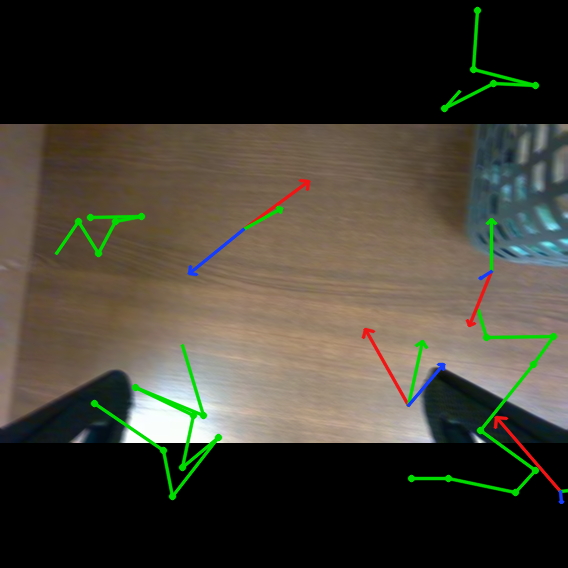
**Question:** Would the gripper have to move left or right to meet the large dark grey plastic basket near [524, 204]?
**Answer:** Right.

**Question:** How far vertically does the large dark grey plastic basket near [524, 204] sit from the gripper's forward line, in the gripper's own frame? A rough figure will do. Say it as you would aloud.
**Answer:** Up by three centimetres.

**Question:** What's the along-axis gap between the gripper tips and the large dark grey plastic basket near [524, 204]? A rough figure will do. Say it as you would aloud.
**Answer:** Seventeen centimetres.

